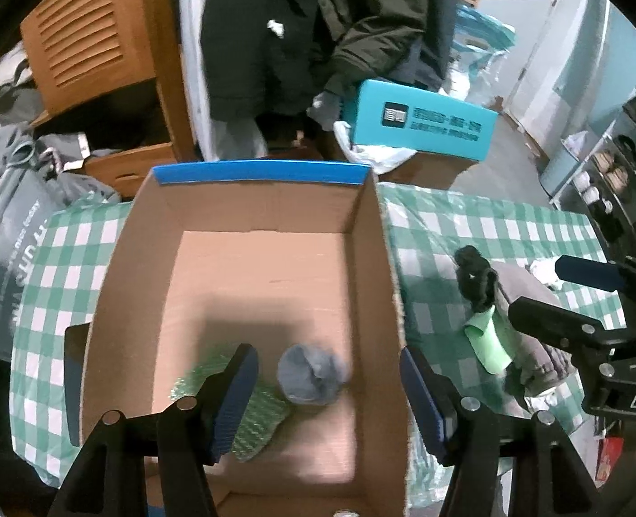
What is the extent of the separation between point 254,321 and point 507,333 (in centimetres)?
30.3

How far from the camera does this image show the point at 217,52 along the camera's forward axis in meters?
0.383

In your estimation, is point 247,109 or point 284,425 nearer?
point 284,425

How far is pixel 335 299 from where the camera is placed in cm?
29.7

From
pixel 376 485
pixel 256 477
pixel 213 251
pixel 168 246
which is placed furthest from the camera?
pixel 213 251

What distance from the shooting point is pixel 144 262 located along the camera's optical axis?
237 mm

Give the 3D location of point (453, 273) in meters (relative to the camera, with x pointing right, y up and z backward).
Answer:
(0.176, -0.018, -0.331)

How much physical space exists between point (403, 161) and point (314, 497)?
574 millimetres

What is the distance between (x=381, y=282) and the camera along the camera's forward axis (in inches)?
8.32

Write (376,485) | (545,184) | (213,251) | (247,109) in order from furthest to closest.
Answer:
(545,184)
(247,109)
(213,251)
(376,485)

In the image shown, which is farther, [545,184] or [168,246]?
[545,184]

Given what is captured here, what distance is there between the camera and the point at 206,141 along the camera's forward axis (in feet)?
1.987

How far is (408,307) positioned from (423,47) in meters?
0.519

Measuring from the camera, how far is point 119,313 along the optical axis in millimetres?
191

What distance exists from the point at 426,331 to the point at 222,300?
0.739 feet

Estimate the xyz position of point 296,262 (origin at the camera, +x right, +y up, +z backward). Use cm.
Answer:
(-2.4, -0.4, -31.7)

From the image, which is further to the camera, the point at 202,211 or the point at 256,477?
the point at 202,211

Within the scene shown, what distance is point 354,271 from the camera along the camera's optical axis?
0.312m

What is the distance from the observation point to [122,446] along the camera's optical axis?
47 millimetres

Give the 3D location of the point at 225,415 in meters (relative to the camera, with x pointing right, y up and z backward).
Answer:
(-0.028, -0.047, -0.070)

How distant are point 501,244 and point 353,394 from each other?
1.068 ft

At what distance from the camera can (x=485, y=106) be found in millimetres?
502

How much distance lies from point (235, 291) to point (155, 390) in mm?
142
